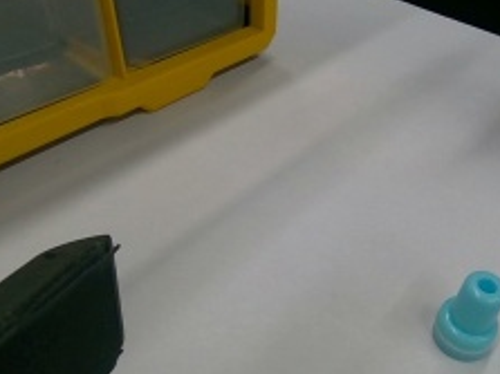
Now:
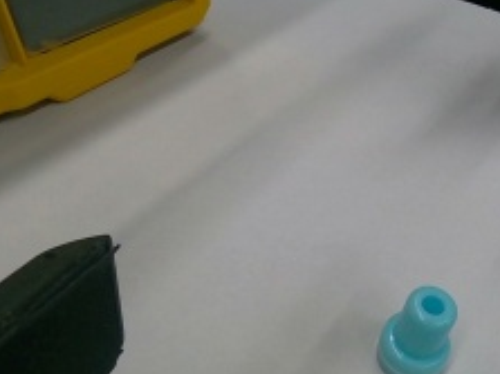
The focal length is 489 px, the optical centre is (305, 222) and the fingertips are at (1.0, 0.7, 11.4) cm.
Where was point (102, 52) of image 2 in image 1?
[185, 70]
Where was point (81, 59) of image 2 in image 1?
[169, 75]
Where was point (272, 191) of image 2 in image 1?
[334, 195]
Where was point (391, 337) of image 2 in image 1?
[447, 315]
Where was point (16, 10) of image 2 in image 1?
[120, 31]
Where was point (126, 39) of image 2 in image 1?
[206, 59]
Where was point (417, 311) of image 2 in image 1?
[473, 289]
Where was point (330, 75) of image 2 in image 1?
[382, 97]
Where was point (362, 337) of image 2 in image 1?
[418, 318]
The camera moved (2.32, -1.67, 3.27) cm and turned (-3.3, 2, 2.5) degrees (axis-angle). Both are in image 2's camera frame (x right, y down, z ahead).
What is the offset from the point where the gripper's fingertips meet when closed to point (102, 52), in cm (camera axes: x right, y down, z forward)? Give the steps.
Match in image 1: (185, 70)
Lens distortion: small
Corrected for the turn = (185, 70) rotated by (3.3, -2, -2.5) degrees = (157, 43)
Disparity in x = 157 − 102 = 55 px
Pixels from centre = 157 − 305 = -148 px
Depth = (focal length × move right − pixels from centre × move ahead) ÷ disparity = (489 × 2.32 − (-148) × 3.27) ÷ 55 = (1134.48 − (-483.96)) ÷ 55 = 1618.44 ÷ 55 = 29.4 cm
Right of the camera ≈ -12.3 cm
Down from the camera ≈ -10.3 cm
Offset = (right, down, depth) − fingertips = (-12.3, -10.3, 29.4) − (1.0, 0.7, 11.4) = (-13.3, -11.0, 18.0) cm
Would the fingertips close on that exact spot? no
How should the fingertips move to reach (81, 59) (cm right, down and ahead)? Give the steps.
Match in image 1: (169, 75)
Lens distortion: small
Corrected for the turn = (169, 75) rotated by (3.3, -2, -2.5) degrees = (140, 49)
Disparity in x = 140 − 81 = 59 px
Pixels from centre = 140 − 305 = -165 px
Depth = (focal length × move right − pixels from centre × move ahead) ÷ disparity = (489 × 2.32 − (-165) × 3.27) ÷ 59 = (1134.48 − (-539.55)) ÷ 59 = 1674.03 ÷ 59 = 28.4 cm
Right of the camera ≈ -13.1 cm
Down from the camera ≈ -9.5 cm
Offset = (right, down, depth) − fingertips = (-13.1, -9.5, 28.4) − (1.0, 0.7, 11.4) = (-14.1, -10.2, 17.0) cm
Would the fingertips close on that exact spot? no
